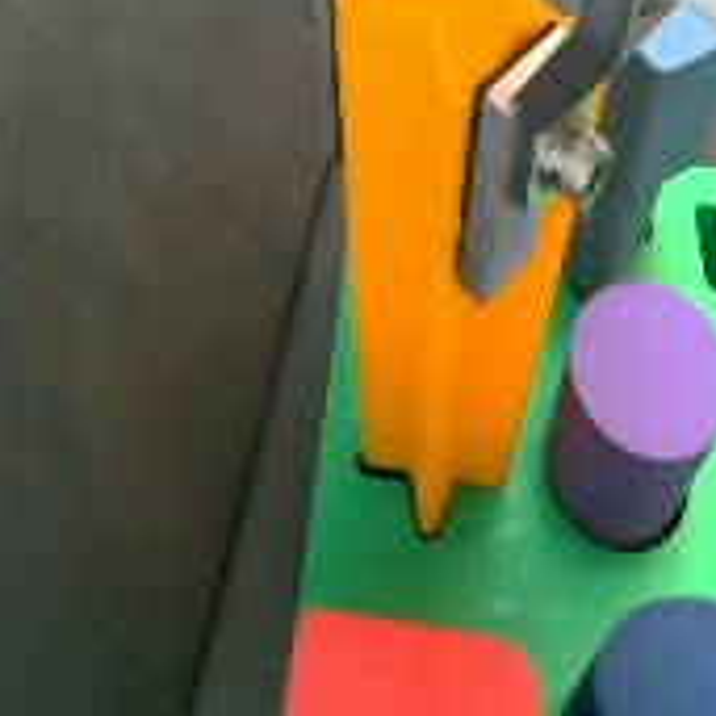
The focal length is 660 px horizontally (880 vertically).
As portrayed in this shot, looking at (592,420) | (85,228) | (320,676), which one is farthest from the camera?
(85,228)

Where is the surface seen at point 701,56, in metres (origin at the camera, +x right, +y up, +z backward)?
(0.106, 0.070, -0.195)

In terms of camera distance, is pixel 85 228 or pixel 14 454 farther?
pixel 85 228

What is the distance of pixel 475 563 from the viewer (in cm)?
22.5

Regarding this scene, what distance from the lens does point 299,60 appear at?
0.38m

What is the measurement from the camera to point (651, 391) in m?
0.20

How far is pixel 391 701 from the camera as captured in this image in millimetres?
167

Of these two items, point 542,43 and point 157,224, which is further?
point 157,224

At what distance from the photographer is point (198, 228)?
0.31 m

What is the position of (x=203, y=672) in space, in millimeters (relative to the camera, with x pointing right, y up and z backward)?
(-63, -96, -273)

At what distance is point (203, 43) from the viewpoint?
0.33m

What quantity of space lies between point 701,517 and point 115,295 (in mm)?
234

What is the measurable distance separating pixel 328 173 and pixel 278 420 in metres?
0.12

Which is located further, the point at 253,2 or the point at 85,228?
the point at 253,2

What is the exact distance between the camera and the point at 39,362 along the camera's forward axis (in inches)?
9.74

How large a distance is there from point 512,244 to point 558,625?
0.378 ft

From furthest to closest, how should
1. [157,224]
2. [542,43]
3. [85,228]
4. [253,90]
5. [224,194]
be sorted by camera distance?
[253,90], [224,194], [157,224], [85,228], [542,43]

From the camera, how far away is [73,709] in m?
0.23

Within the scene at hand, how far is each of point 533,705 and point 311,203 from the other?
249mm

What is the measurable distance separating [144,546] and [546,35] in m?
0.21

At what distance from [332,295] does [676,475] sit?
0.19 m

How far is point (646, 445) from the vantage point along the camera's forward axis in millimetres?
190

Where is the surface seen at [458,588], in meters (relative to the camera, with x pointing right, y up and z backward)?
(0.034, -0.058, -0.221)
